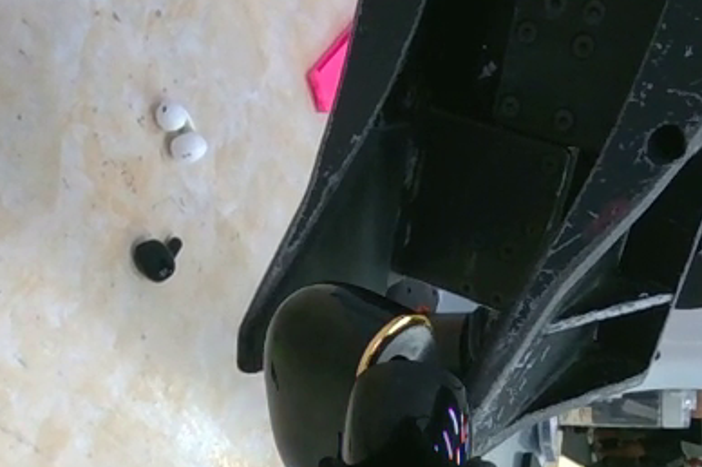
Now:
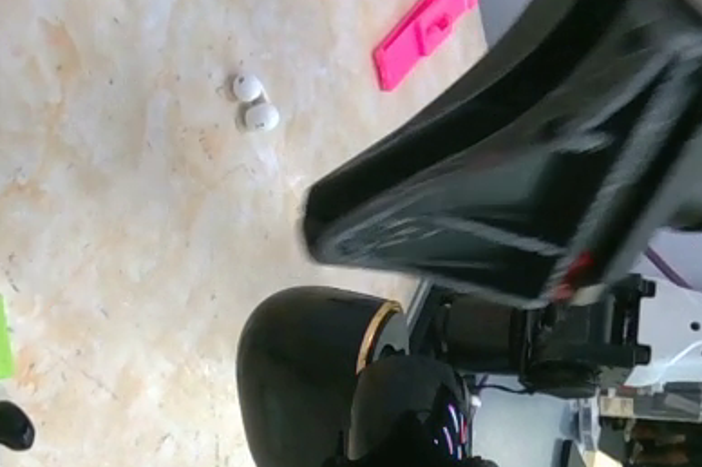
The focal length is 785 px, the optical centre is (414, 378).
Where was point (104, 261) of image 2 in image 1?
[18, 307]
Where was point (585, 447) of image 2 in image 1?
[545, 458]
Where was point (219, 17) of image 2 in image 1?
[138, 44]
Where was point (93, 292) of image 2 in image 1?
[7, 341]
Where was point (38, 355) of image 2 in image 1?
out of view
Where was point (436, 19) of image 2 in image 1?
hidden
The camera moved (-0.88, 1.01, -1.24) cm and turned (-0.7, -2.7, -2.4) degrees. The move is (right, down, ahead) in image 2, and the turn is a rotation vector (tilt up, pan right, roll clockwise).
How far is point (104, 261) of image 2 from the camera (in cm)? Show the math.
Match in image 1: (18, 307)
Lens distortion: small
With the camera's turn undone = (18, 307) rotated by (0.7, 2.7, 2.4) degrees = (66, 284)
Shift in x = 66 − 104 = -38 px
Pixels from centre = 66 − 414 = -348 px
Depth = (focal length × move right − pixels from centre × move ahead) ÷ shift = (785 × (-0.88) − (-348) × (-1.24)) ÷ (-38) = (-690.8 − 431.52) ÷ (-38) = -1122.32 ÷ (-38) = 29.5 cm
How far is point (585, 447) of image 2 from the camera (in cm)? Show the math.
Match in image 1: (545, 458)
Lens distortion: small
With the camera's turn undone = (545, 458) rotated by (0.7, 2.7, 2.4) degrees = (580, 455)
Shift in y = 455 − 447 = 8 px, too small to triangulate
Estimated depth ≈ 110.5 cm
